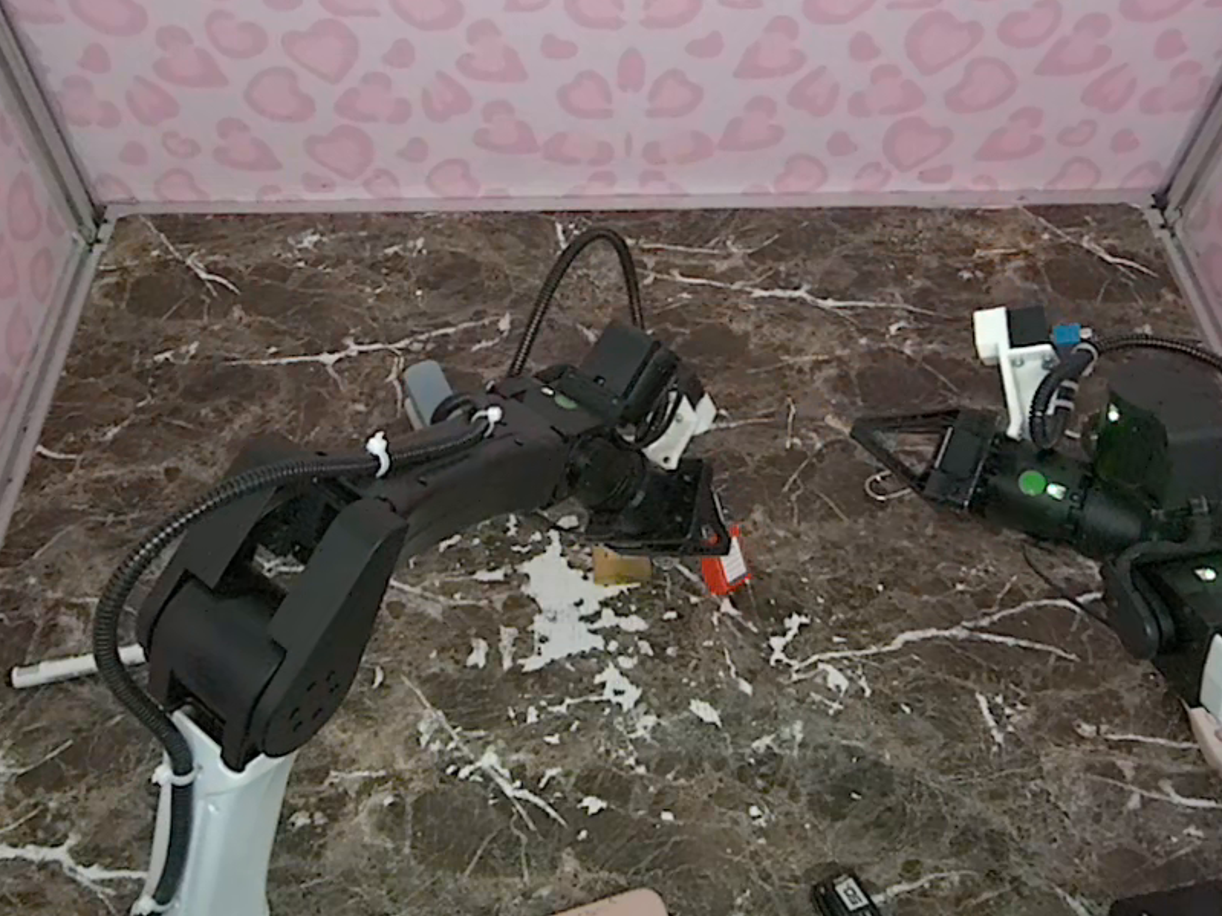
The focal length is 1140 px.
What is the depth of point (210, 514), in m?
0.483
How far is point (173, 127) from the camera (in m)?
1.190
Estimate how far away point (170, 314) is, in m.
1.150
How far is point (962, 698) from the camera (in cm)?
89.0
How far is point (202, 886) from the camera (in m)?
0.592
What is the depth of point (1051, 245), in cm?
119.7
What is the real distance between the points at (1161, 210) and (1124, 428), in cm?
73.5
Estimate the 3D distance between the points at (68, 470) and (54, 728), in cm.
23.7
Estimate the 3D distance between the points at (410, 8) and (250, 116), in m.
0.219
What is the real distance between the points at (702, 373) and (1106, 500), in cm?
46.1
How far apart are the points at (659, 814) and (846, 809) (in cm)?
13.6
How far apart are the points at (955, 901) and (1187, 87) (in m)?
0.810
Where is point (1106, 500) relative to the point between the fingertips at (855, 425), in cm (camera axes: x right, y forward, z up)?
11.7, -11.8, -3.1
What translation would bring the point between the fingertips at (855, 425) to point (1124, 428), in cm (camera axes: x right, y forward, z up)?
11.1, -15.3, 1.5
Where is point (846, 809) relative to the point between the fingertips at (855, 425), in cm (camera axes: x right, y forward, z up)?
0.6, 5.1, -28.6
